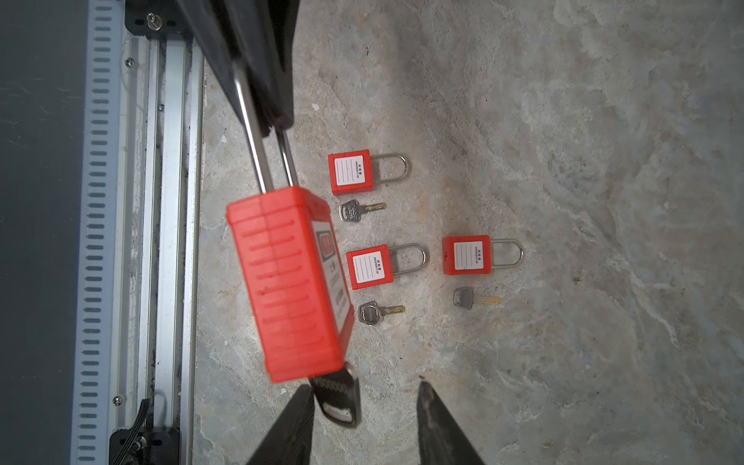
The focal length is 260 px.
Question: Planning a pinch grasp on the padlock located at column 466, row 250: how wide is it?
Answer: 3.8 centimetres

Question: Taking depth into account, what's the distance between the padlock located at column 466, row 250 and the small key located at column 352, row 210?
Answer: 13.0 centimetres

